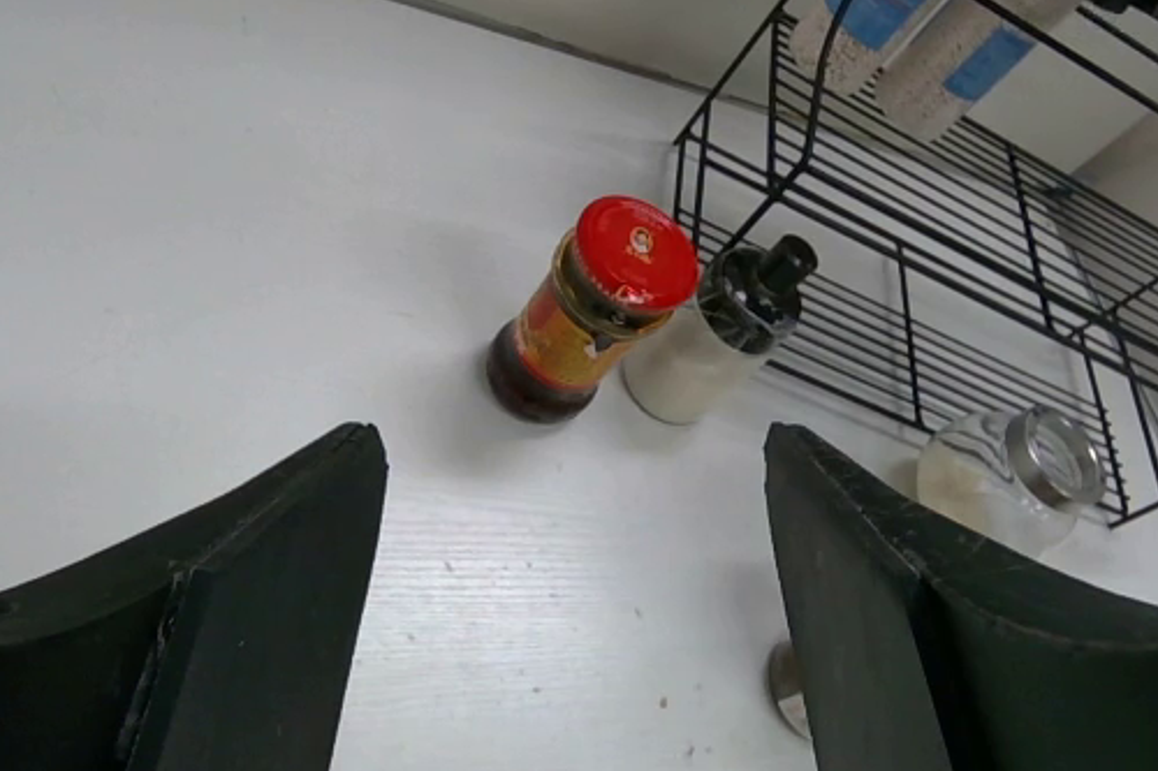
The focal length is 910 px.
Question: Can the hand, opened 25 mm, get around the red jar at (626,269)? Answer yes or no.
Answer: No

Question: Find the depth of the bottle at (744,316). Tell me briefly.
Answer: 485 mm, roughly.

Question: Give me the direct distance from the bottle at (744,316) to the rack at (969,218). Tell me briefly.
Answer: ~441 mm

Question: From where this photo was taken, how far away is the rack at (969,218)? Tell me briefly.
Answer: It's about 828 mm away.

